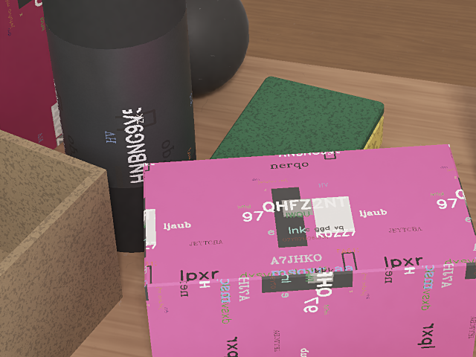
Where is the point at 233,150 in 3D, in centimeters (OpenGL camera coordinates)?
(-0.2, 1.3, -60.4)

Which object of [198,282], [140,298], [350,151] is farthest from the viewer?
[140,298]

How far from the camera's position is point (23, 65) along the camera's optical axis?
1.980 ft

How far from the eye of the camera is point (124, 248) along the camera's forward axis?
0.59m

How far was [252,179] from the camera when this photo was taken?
0.52 metres

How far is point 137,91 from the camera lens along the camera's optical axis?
0.53 meters

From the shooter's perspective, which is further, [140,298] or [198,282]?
[140,298]

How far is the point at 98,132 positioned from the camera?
1.792ft

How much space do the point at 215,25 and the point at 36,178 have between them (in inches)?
5.60

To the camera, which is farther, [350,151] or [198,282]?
[350,151]

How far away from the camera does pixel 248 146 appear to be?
1.988ft

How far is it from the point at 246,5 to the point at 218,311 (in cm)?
163.6

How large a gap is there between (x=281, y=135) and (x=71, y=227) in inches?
5.50

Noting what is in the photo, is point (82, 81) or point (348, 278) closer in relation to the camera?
point (348, 278)

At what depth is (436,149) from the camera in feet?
1.73

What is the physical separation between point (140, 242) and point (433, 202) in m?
0.15

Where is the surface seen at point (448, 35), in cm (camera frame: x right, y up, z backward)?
(33.2, 22.5, -200.6)

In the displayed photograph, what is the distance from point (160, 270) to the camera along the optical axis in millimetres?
480

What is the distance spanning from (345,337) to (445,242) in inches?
2.15

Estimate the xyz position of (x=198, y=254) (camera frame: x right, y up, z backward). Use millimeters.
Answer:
(-15, -29, -485)

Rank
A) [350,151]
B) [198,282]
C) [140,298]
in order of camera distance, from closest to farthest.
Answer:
[198,282] < [350,151] < [140,298]

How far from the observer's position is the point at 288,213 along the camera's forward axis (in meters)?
0.50

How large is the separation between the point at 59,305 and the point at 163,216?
0.06m
